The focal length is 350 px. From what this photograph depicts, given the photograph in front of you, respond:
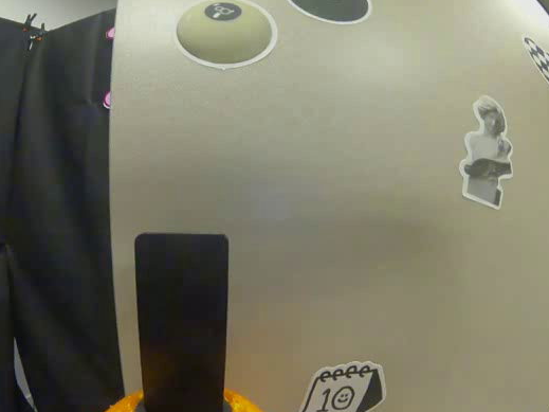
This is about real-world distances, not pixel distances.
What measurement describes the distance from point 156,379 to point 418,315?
0.419ft

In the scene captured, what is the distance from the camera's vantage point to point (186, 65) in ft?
0.451

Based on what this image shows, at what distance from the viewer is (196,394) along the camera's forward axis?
0.101 metres

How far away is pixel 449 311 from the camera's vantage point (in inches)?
6.12

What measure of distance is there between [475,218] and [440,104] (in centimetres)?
6.6

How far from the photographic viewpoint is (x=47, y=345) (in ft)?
2.619

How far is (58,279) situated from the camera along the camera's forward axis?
0.805 metres

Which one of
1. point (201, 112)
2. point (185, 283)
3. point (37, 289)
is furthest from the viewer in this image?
point (37, 289)

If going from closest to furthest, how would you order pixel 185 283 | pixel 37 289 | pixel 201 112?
pixel 185 283
pixel 201 112
pixel 37 289

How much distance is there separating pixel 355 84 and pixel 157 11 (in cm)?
10.2

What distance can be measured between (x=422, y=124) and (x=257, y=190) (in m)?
0.092

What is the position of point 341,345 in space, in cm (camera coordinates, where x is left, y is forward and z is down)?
(-3.5, 14.7, 7.3)

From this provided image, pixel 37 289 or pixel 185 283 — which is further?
pixel 37 289

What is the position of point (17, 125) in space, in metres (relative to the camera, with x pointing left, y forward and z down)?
(0.778, 0.821, -0.330)

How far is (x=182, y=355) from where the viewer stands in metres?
0.100

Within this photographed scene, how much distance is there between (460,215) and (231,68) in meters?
0.134

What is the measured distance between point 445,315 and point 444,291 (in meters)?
0.015

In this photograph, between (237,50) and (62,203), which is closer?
(237,50)

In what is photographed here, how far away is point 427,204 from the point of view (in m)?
0.153

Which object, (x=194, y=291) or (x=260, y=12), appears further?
(x=260, y=12)

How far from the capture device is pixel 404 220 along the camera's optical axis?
0.497 ft

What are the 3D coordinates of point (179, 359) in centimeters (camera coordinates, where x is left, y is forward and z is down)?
(3.0, 10.0, 5.9)

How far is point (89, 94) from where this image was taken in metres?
0.815
